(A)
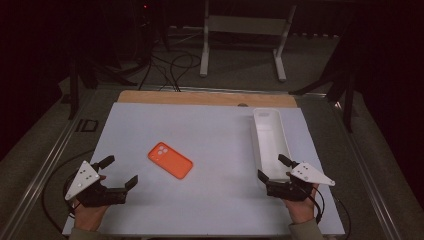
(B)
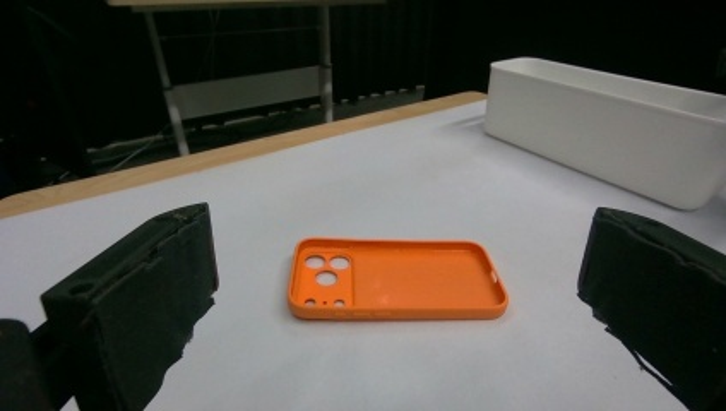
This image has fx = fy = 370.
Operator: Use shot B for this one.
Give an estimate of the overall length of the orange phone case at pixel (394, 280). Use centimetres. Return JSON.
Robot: {"answer_cm": 15.5}
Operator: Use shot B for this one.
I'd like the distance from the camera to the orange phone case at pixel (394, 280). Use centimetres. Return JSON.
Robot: {"answer_cm": 28.0}
